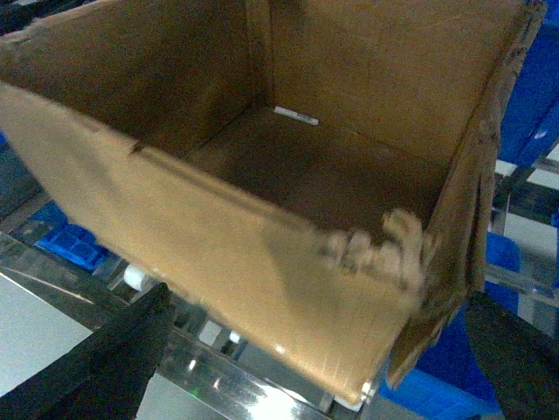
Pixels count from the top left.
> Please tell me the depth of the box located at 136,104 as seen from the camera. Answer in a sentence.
The camera is separated from the box located at 136,104 by 33.3 cm.
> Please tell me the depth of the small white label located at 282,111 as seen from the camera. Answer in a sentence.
The camera is separated from the small white label located at 282,111 by 49.5 cm.
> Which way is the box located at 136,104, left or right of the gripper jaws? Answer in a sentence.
The side of the gripper that the box located at 136,104 is on is the left.
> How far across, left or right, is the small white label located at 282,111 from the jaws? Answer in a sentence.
Lining my fingers up with the small white label located at 282,111 takes a sideways move of 2.0 cm to the left.
